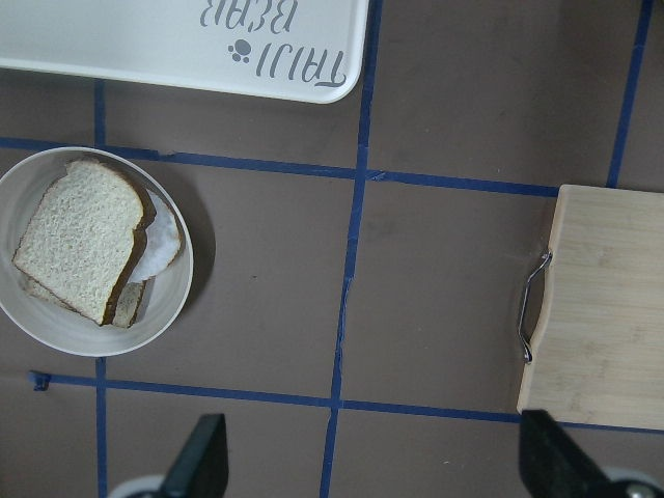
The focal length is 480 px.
The real width of the bread near 81,248 is roughly 104 millimeters.
